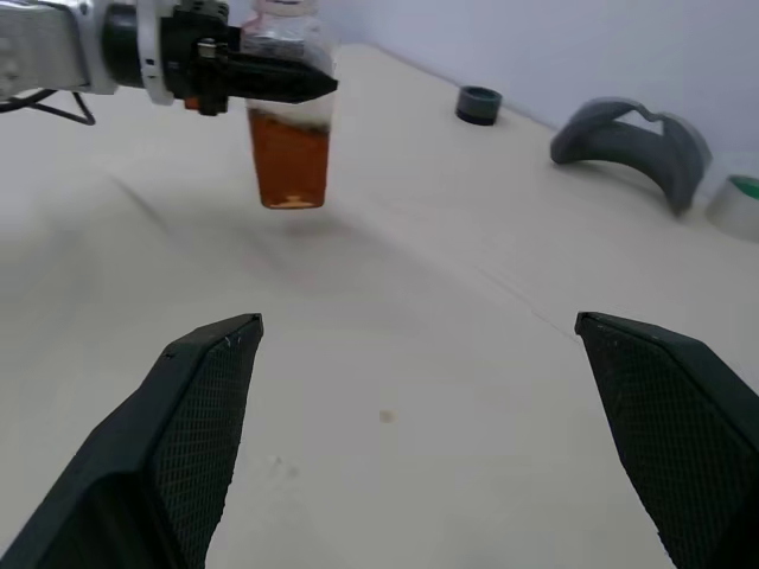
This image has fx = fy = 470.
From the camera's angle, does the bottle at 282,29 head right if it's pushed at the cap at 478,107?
yes

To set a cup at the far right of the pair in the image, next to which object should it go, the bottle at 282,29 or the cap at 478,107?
the cap

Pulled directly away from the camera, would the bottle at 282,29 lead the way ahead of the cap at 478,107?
no

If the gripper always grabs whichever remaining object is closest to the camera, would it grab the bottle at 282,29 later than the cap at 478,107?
no

